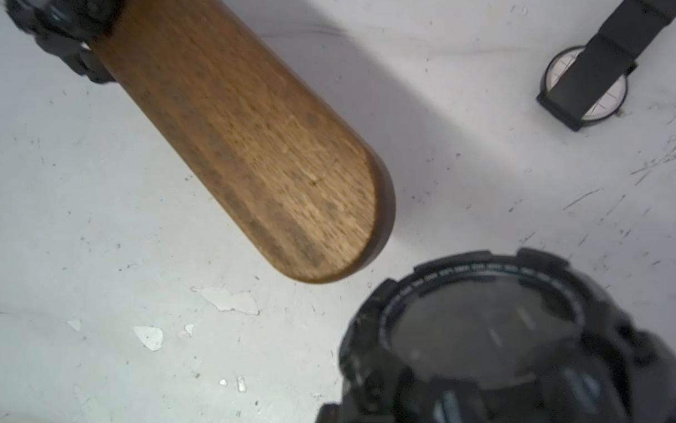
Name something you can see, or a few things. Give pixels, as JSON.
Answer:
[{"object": "chunky black watch", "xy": [487, 341]}]

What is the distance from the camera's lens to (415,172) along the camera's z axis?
0.663ft

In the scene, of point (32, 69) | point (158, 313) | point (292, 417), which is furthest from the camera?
point (32, 69)

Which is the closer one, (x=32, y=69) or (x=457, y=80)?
(x=457, y=80)

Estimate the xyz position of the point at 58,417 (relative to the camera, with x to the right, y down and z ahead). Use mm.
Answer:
(-149, 103, 206)

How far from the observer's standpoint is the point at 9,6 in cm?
14.2

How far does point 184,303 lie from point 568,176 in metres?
0.213

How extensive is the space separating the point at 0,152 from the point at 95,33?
15.9cm

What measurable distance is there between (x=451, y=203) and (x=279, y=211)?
0.355ft

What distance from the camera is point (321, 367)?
19.0 cm

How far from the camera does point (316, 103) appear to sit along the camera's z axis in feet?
0.400

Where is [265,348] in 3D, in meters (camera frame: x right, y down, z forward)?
(-0.038, 0.066, 0.196)

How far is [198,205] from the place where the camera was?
21.6cm

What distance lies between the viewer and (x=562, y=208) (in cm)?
18.8

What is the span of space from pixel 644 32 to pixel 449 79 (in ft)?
0.291

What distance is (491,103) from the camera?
20.3 centimetres

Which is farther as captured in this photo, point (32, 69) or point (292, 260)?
point (32, 69)

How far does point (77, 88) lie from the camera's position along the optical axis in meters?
0.244
